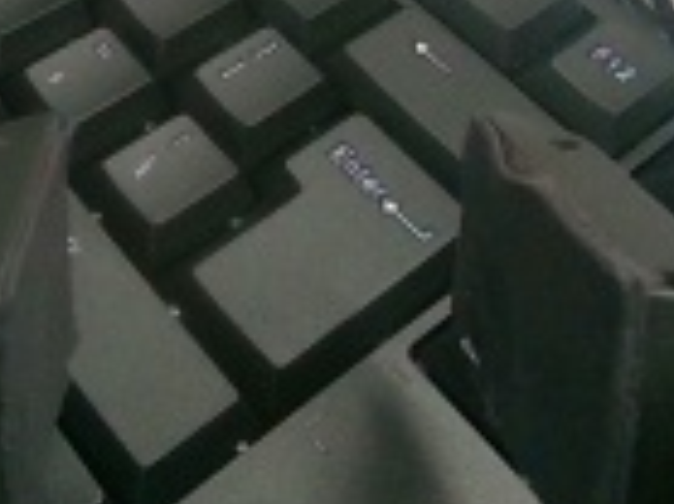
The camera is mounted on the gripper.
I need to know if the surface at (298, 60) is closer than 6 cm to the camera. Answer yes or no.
No
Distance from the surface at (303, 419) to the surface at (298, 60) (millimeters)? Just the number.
50
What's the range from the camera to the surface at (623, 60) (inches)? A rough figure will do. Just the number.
6
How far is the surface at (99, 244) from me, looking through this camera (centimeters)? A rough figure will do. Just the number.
13
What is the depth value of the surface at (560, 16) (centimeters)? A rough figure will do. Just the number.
16
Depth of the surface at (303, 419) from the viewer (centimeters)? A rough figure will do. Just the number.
13
